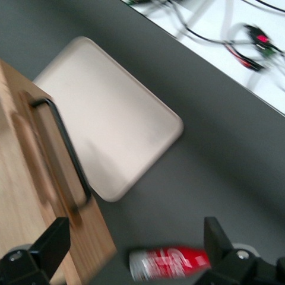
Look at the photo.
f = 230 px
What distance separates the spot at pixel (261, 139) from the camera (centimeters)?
52.1cm
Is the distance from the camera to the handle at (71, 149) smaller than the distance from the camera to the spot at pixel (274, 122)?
yes
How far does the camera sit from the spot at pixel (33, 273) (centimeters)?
8.0cm
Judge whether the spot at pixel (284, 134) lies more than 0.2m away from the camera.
yes
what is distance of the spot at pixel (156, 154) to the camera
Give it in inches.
21.7in
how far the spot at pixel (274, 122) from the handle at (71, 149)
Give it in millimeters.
466mm
